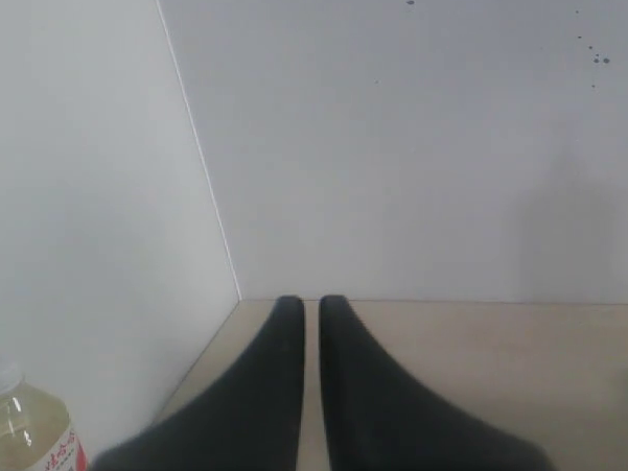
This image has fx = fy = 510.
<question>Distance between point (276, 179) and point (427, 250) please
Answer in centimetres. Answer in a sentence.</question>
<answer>Going straight from point (276, 179) to point (427, 250) covers 23.4 cm.</answer>
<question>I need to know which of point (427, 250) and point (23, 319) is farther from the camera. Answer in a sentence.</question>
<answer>Comparing point (23, 319) and point (427, 250), the more distant object is point (427, 250).</answer>
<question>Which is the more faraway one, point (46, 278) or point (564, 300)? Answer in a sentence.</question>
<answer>Between point (564, 300) and point (46, 278), the one that lies farther from the camera is point (564, 300).</answer>
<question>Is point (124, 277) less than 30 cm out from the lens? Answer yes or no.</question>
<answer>no</answer>
